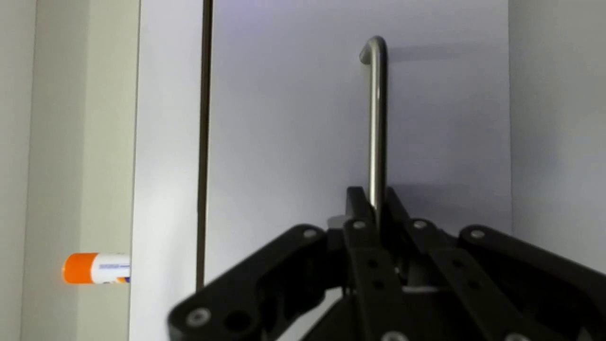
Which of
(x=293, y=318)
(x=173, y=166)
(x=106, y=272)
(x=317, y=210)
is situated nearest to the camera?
(x=293, y=318)

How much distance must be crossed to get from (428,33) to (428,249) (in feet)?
0.368

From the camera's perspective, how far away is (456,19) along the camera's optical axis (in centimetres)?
17.0

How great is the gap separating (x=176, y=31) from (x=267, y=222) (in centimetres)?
12.5

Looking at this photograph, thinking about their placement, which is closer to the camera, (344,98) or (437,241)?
(437,241)

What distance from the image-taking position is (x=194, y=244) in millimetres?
187

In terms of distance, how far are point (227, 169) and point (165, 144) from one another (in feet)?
0.178

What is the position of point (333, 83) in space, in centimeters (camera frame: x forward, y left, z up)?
(16.6, -1.3, 4.3)

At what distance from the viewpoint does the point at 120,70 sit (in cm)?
76.2

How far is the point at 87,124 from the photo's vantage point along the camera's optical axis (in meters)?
0.756

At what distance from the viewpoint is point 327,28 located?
0.548 feet

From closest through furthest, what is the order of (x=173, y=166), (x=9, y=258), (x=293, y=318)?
(x=293, y=318) < (x=173, y=166) < (x=9, y=258)

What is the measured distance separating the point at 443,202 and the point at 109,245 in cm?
77.3

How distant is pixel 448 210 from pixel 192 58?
0.524ft

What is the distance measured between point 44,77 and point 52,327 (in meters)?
0.537

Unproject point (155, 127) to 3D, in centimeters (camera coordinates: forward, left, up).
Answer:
(19.8, 8.5, 2.5)

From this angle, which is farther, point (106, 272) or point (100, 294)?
point (100, 294)

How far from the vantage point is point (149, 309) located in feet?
0.634

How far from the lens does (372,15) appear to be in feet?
0.552

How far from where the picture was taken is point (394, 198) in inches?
5.98

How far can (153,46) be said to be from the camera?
0.662 ft

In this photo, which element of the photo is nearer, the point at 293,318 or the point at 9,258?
the point at 293,318

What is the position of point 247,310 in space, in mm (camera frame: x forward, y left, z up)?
(87, 14, -35)
